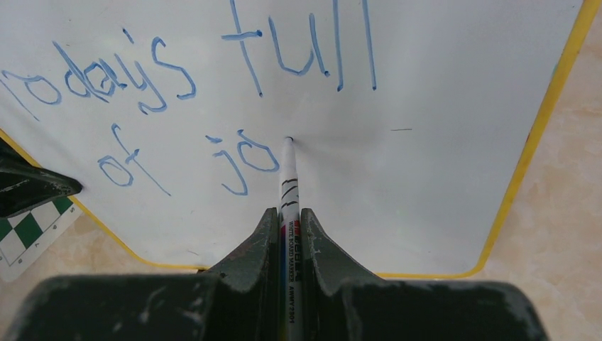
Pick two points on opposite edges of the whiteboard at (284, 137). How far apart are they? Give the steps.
Physical size ≈ 33.7 cm
Endpoints: (10, 137), (527, 137)
Apparent size = 527 - 10 = 517 px
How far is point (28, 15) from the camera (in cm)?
15.2
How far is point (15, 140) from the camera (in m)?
0.221
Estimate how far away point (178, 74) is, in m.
0.164
